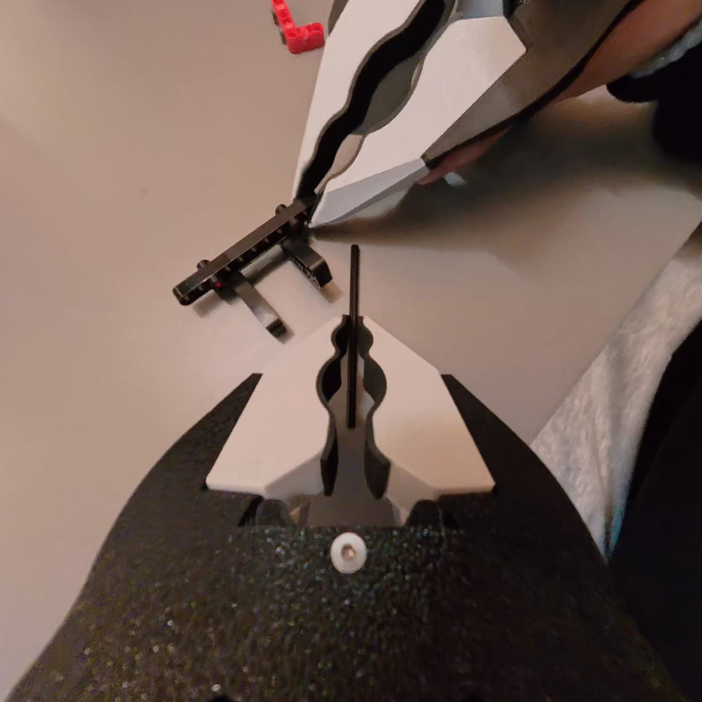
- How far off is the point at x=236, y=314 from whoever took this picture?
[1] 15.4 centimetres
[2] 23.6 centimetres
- [1] 15.4 centimetres
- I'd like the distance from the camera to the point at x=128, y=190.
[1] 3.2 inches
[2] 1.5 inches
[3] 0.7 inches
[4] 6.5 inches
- [4] 6.5 inches
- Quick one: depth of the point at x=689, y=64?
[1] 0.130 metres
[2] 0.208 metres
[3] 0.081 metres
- [1] 0.130 metres
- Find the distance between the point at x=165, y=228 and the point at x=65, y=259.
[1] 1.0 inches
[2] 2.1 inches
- [2] 2.1 inches
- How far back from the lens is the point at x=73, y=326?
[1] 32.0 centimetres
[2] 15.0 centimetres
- [2] 15.0 centimetres
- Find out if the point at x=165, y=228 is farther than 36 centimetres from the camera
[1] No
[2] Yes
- [1] No
